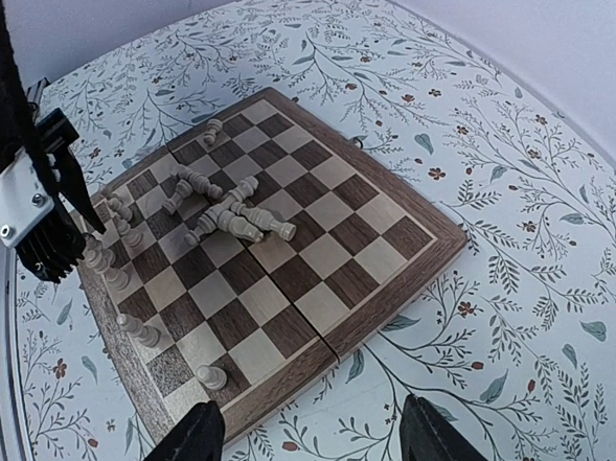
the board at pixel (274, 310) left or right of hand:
Left
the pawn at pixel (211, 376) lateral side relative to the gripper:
Left
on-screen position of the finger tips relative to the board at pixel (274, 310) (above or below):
Below
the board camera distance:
10in
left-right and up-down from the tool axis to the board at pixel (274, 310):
Left by 1in, then down by 3in
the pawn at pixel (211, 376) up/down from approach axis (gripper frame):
Down by 3in
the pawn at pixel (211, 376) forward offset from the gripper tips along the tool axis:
4in
